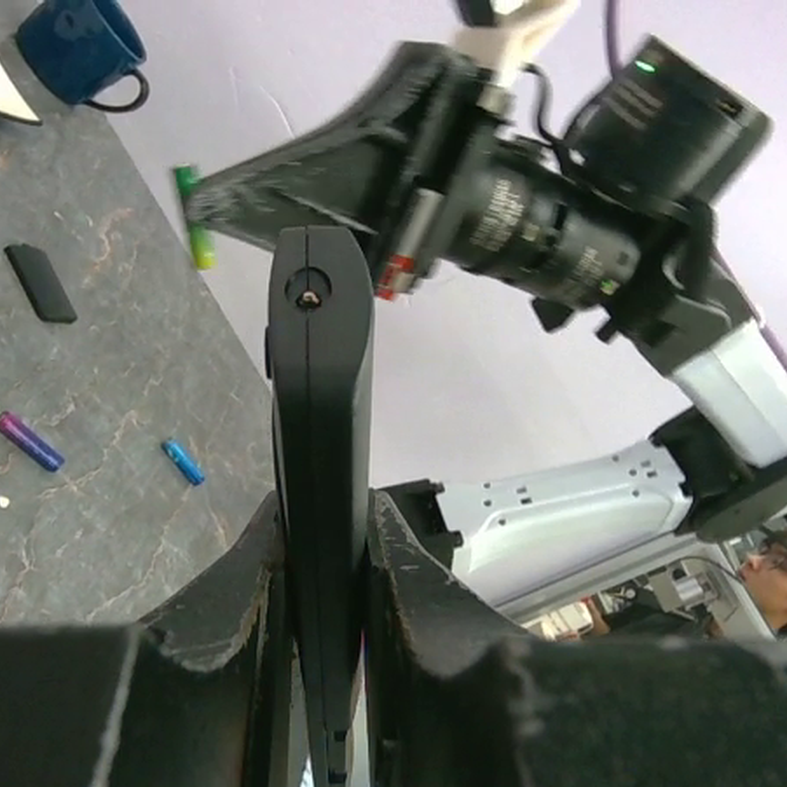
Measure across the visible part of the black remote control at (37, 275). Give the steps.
True size ≈ 6.0 cm
Edges: (22, 245), (60, 322)
Apparent size = √((60 - 22)² + (322 - 245)²) = 86 px
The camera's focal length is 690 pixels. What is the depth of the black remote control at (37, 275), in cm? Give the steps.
Depth = focal length · true size / apparent size = 690 · 6.0 / 86 = 48.1 cm
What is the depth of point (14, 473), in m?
0.367
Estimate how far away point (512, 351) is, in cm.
80.7
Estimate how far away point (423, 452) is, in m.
0.850
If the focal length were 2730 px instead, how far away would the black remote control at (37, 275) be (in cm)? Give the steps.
Depth = focal length · true size / apparent size = 2730 · 6.0 / 86 = 190.5 cm
